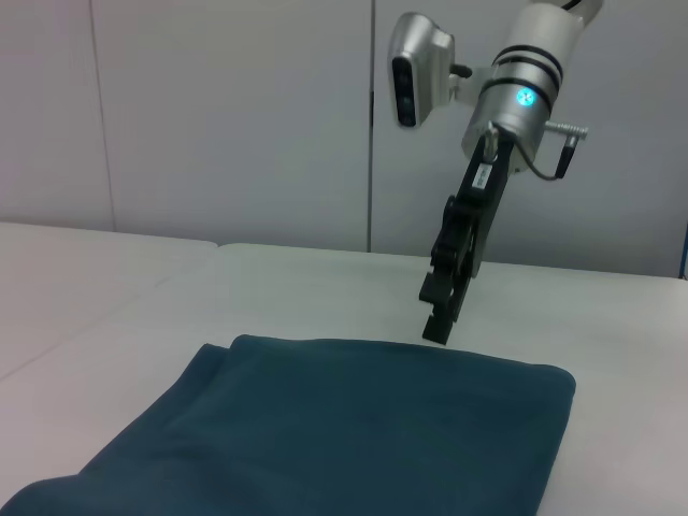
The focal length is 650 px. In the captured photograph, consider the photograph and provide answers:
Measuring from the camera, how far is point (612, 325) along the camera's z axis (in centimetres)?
61.3

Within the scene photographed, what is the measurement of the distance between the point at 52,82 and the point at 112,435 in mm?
625

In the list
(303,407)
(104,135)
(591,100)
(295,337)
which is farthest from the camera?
(104,135)

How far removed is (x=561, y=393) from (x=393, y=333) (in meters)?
0.165

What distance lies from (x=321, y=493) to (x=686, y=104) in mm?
598

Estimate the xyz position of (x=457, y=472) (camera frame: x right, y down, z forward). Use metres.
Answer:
(0.070, 0.122, 0.383)

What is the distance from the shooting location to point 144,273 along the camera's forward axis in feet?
2.495

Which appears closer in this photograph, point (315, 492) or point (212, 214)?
point (315, 492)

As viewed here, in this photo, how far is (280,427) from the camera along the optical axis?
0.432 metres

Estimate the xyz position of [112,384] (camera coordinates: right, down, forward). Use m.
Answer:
(-0.172, 0.094, 0.506)

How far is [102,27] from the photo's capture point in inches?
33.46

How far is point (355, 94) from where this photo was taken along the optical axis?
798 millimetres

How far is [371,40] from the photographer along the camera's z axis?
77.4cm

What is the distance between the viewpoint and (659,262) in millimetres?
776

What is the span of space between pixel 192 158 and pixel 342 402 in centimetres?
52.5

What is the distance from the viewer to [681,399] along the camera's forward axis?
18.95 inches

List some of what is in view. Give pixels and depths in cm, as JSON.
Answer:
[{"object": "bare white table", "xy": [270, 280], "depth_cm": 73.8}]
